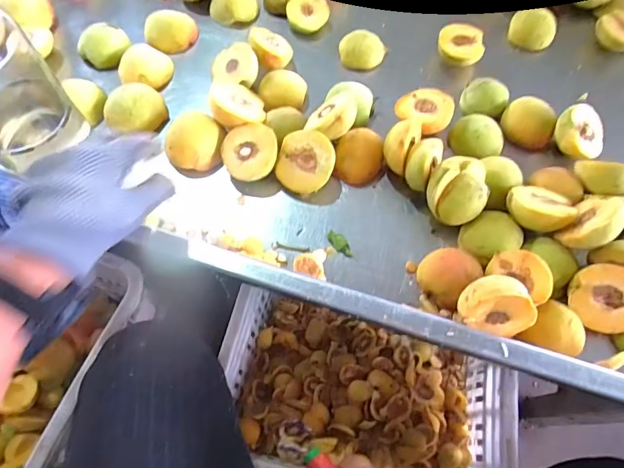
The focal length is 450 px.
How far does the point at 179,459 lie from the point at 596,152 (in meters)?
0.52

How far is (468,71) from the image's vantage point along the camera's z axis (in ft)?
1.85

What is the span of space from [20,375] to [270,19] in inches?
25.27

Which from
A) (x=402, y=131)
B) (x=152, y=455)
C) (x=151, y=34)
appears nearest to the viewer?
(x=152, y=455)

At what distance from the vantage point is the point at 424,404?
574 mm

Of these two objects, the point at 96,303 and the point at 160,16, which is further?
the point at 96,303

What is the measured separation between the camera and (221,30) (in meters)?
0.59

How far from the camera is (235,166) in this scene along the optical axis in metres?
0.47

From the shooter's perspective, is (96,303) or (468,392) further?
(96,303)

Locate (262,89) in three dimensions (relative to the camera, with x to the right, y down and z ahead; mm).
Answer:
(-57, -164, 506)

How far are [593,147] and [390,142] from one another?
0.22 meters

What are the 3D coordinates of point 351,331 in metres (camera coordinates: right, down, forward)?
(0.058, 0.143, 0.651)

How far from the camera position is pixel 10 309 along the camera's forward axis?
270 mm

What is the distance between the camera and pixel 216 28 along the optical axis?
587mm

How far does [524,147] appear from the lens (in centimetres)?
50.7

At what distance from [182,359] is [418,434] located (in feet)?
1.02

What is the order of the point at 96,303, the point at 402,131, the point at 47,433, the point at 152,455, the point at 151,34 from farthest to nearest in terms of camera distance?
the point at 96,303
the point at 151,34
the point at 47,433
the point at 402,131
the point at 152,455

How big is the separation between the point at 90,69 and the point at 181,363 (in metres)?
0.38

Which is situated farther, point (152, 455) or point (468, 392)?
point (468, 392)

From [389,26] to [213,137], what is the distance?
28.7 cm

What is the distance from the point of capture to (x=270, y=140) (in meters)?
0.46

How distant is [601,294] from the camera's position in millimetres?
401

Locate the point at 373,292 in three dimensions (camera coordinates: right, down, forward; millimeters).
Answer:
(60, 57, 436)
